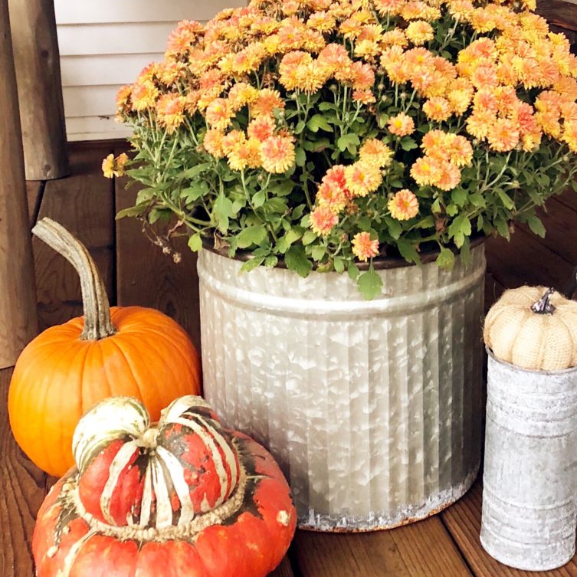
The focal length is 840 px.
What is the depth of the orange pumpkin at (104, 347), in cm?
115.0
